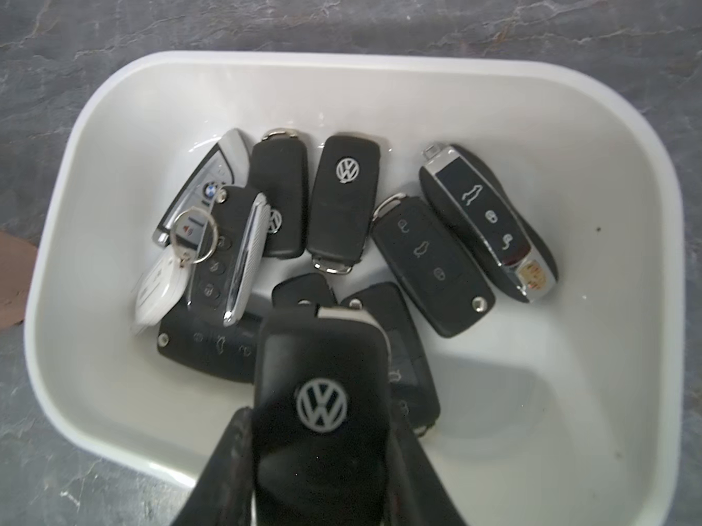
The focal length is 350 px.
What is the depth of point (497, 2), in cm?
20.2
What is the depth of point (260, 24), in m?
0.233
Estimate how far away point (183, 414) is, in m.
0.177
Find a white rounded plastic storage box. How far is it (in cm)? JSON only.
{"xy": [368, 60], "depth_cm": 14.0}
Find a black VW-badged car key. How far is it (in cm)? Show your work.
Pixel: (321, 392)
Endpoints: (252, 418), (389, 418)
Apparent span = 389 − 252 = 137 px
Physical span ≈ 3.2 cm
Distance from the camera = focal length × physical span / apparent span = 350 × 3.2 / 137 = 8.2 cm
